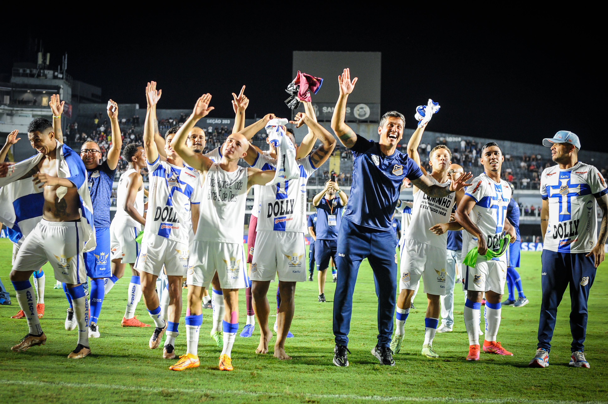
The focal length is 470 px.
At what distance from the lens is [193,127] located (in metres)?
5.41

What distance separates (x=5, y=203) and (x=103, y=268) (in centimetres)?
146

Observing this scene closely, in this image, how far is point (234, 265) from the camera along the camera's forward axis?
15.6 ft

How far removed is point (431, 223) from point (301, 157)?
181 cm

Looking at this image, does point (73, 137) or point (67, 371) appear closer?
point (67, 371)

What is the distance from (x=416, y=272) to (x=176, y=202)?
301cm

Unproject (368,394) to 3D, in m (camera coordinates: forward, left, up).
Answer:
(4.12, -0.56, -1.67)

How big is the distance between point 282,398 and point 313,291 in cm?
787

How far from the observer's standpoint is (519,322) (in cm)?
814

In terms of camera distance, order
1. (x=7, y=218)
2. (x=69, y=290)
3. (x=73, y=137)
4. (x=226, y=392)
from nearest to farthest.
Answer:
(x=226, y=392) < (x=69, y=290) < (x=7, y=218) < (x=73, y=137)

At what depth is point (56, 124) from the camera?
6.21m

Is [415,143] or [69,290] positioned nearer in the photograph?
[69,290]

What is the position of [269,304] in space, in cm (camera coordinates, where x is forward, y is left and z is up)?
(859, 62, -186)

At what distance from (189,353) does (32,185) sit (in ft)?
9.08

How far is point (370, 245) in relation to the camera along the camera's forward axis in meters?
5.29

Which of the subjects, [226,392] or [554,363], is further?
[554,363]

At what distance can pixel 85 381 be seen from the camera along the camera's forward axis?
13.8 feet

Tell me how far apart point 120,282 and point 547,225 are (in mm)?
10452

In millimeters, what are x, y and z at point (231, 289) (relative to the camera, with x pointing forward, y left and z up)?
(4770, 736, -880)

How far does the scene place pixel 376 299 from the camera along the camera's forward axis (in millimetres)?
10719

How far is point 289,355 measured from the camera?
5.48m

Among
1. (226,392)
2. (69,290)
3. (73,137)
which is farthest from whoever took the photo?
(73,137)

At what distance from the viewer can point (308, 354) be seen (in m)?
5.54
